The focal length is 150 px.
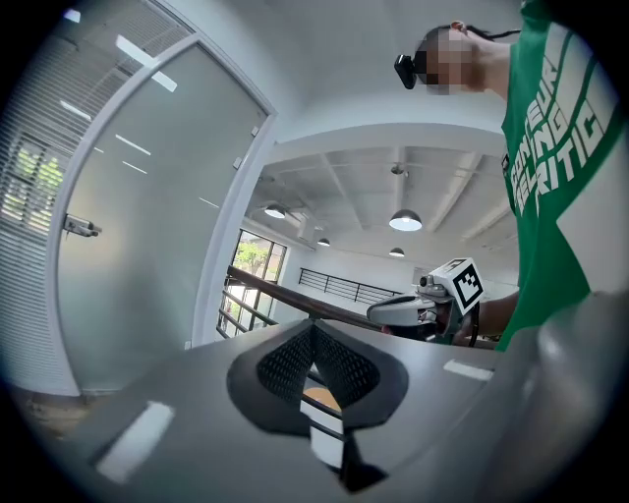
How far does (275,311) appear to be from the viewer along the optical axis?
638.4 cm

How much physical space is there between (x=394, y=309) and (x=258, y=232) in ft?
17.00

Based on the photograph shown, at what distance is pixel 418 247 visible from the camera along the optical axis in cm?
527.9

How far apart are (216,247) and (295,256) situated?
5982 millimetres

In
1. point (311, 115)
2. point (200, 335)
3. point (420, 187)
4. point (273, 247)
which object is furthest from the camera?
point (273, 247)

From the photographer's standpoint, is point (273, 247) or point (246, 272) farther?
point (273, 247)

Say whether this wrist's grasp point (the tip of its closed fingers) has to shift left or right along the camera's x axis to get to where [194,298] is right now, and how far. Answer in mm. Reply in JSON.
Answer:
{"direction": "left", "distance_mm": 810}

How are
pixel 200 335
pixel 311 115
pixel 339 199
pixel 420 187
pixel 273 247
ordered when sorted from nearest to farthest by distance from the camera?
pixel 200 335
pixel 311 115
pixel 420 187
pixel 339 199
pixel 273 247

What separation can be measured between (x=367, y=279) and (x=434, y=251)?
3014 millimetres

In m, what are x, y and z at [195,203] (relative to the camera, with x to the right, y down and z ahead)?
(-0.726, -0.273, 0.732)

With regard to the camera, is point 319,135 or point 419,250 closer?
point 319,135

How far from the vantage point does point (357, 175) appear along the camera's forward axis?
127.05 inches

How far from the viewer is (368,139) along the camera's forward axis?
0.89 metres

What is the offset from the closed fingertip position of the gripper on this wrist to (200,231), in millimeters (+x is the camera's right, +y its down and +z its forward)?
(-729, -164, 688)

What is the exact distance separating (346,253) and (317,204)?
2.66m

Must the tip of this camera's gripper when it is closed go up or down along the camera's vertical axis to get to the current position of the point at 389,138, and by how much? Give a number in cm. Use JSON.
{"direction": "up", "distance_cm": 82.0}

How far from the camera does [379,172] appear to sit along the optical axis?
2940 millimetres

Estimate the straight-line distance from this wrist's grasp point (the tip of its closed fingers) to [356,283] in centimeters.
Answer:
637.6

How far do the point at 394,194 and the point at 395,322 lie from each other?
4160mm

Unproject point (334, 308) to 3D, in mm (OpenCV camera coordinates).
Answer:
(93, 288, 672)

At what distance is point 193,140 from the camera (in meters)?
0.61

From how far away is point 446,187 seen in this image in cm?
279.1

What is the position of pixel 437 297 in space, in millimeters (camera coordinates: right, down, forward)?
(193, 76, 188)

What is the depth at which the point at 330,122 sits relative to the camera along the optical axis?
3.086ft

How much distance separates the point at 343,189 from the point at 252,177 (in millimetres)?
3102

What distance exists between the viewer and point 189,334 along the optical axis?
0.76 m

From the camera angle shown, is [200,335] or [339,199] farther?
[339,199]
